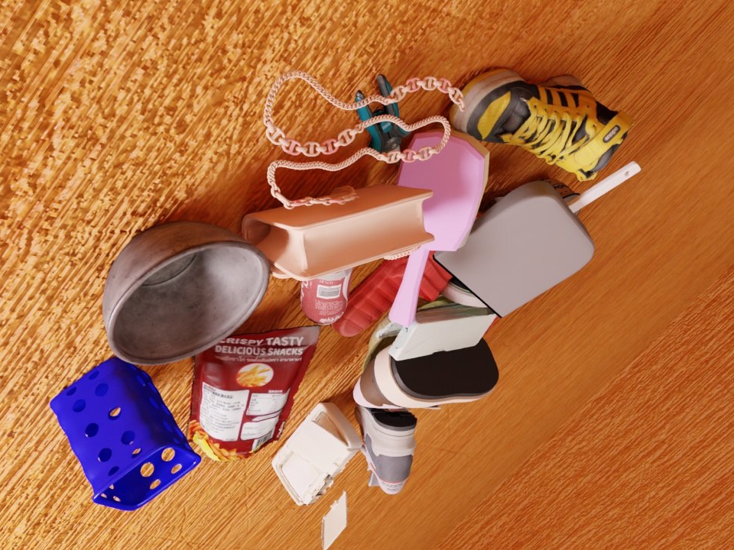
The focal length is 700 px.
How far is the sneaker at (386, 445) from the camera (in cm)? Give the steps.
Edges: (386, 409), (386, 493)
Actual span across the line of sight ≈ 13.0 cm
Span in pixels = 493 - 409 = 84 px
Distance = focal length · actual span / span in pixels = 700 · 13.0 / 84 = 108.3 cm
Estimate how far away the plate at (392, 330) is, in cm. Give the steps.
Edges: (362, 363), (447, 299)
Actual span across the line of sight ≈ 15.8 cm
Span in pixels = √((447 - 362)² + (363 - 299)²) = 106 px
Distance = focal length · actual span / span in pixels = 700 · 15.8 / 106 = 104.3 cm
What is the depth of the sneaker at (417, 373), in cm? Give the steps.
Edges: (355, 384), (498, 371)
Actual span across the line of sight ≈ 21.8 cm
Span in pixels = √((498 - 355)² + (384 - 371)²) = 144 px
Distance = focal length · actual span / span in pixels = 700 · 21.8 / 144 = 106.0 cm
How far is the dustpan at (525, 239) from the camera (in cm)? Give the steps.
Edges: (476, 295), (635, 161)
Actual span across the line of sight ≈ 25.9 cm
Span in pixels = √((635 - 476)² + (295 - 161)²) = 208 px
Distance = focal length · actual span / span in pixels = 700 · 25.9 / 208 = 87.2 cm
